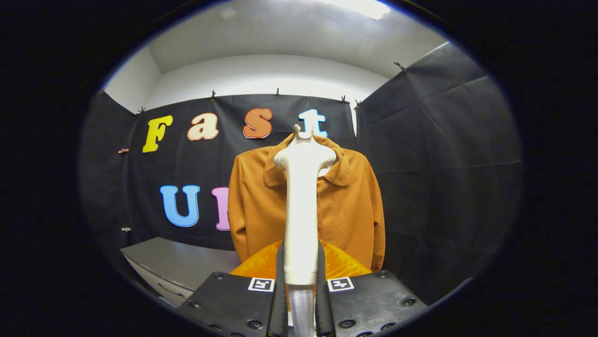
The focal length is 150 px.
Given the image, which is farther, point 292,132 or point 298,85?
point 298,85

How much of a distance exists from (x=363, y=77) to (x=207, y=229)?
2.371m

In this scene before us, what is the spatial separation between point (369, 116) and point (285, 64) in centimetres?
104.8

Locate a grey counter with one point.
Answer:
[182, 262]

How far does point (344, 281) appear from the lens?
0.061 meters

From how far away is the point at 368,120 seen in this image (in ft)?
3.453

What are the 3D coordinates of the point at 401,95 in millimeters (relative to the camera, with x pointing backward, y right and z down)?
(-654, 596, -548)

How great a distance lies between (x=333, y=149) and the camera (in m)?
0.418

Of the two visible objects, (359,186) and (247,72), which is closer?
(359,186)

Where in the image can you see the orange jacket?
(350, 206)

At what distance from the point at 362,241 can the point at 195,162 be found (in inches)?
39.97

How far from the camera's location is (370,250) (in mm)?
375

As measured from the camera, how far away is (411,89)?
0.556m

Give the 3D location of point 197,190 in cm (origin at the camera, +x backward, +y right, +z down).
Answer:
(-79.5, -65.7, 11.2)

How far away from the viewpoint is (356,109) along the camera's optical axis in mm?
1225

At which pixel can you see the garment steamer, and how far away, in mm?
[301, 206], 135 mm

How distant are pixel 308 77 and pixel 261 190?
4.586ft

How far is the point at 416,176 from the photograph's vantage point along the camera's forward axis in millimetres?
608

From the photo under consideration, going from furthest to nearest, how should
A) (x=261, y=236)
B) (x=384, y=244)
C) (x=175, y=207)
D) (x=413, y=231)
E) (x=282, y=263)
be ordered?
1. (x=175, y=207)
2. (x=413, y=231)
3. (x=384, y=244)
4. (x=261, y=236)
5. (x=282, y=263)

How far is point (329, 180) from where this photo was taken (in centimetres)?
39.7
